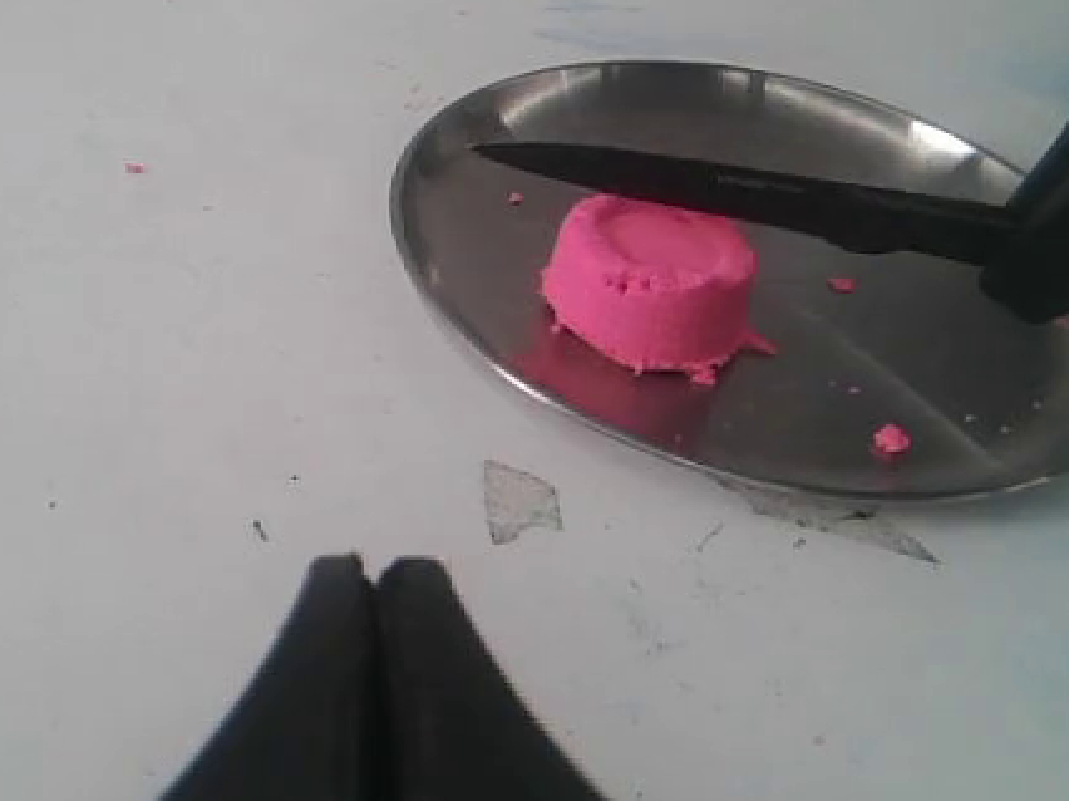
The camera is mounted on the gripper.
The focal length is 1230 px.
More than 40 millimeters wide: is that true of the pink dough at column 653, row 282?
yes
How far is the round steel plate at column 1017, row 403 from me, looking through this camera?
385 millimeters
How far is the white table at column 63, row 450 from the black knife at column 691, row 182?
203 millimeters
